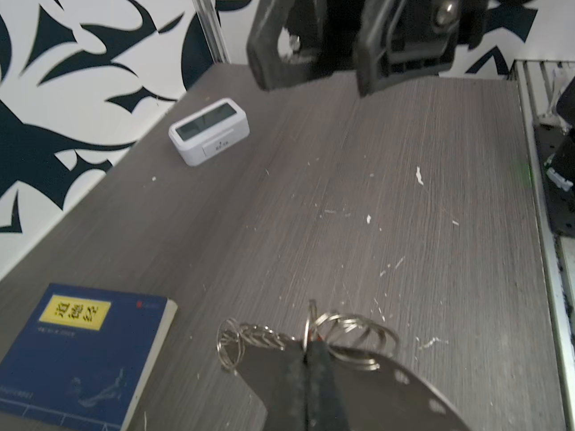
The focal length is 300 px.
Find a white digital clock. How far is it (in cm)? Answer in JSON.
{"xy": [207, 132], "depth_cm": 53.3}
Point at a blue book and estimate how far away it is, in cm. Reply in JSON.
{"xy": [71, 375], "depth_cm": 33.2}
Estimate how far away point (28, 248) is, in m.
0.498
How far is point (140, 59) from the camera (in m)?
0.642
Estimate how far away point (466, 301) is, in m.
0.339
